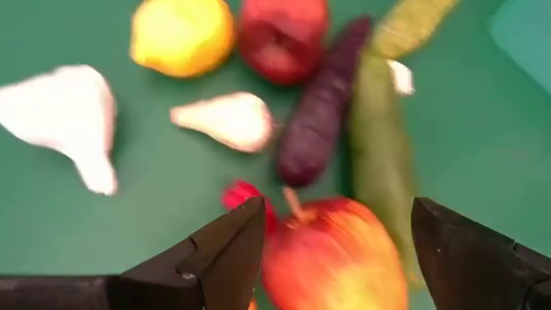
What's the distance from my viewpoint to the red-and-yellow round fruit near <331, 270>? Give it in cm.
16.8
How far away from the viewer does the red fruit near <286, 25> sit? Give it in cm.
21.7
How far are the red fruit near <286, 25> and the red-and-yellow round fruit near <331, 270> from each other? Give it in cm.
15.2
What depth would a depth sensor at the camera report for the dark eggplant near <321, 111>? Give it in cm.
22.5
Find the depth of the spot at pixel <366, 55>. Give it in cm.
25.3
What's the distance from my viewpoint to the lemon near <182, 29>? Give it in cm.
21.7
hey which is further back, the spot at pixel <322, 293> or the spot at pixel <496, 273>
spot at pixel <322, 293>
